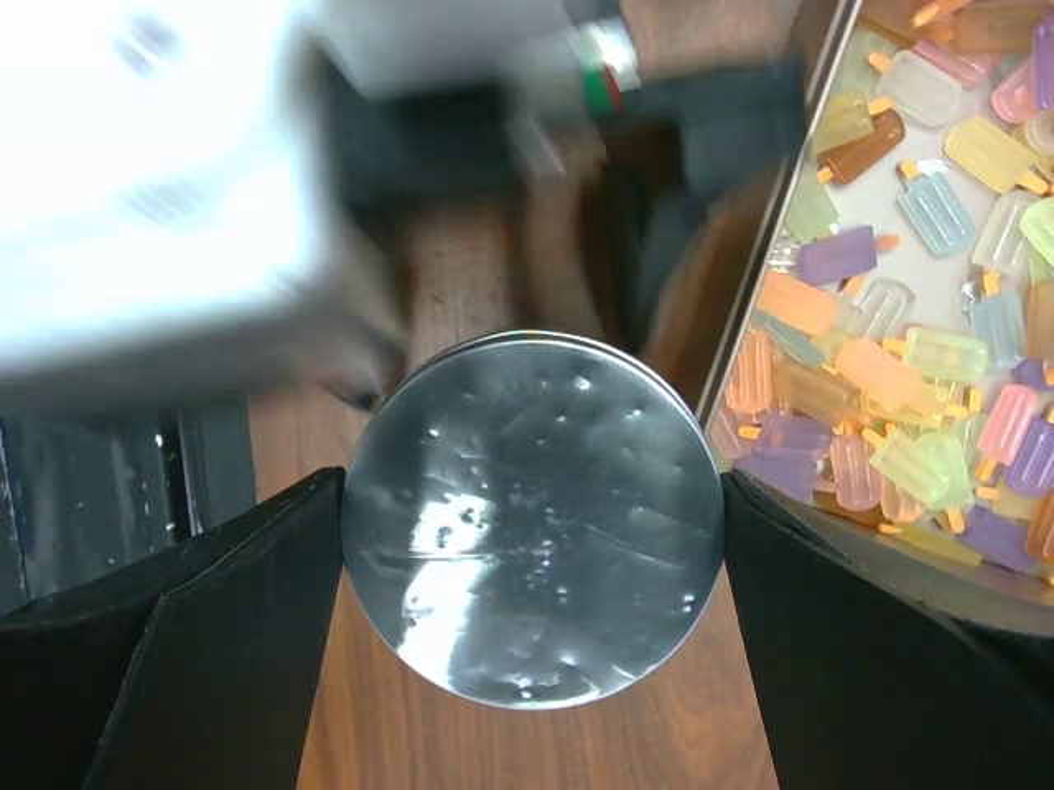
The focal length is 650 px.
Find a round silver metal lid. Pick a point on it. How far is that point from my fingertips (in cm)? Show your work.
Where the fingertips would meet: pixel (534, 483), depth ≈ 14.9 cm
Round silver metal lid: pixel (536, 527), depth ≈ 13.4 cm
Forward = object depth - fingertip depth = 13.4 - 14.9 = -1.5 cm
Right of the fingertips ≈ 0.1 cm
Down from the fingertips ≈ 0.7 cm
Total distance = √(forward² + right² + down²) = √((-1.5)² + 0.1² + 0.7²) = 1.7 cm
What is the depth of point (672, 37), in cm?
21.3
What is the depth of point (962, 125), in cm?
20.7
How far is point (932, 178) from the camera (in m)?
0.21
